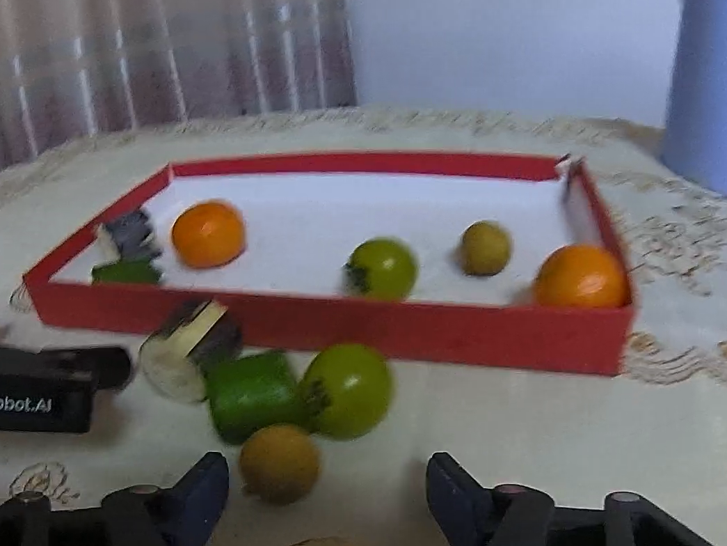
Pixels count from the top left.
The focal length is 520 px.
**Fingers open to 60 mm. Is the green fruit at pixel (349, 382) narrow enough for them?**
yes

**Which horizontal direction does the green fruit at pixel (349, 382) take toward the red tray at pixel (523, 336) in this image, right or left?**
right

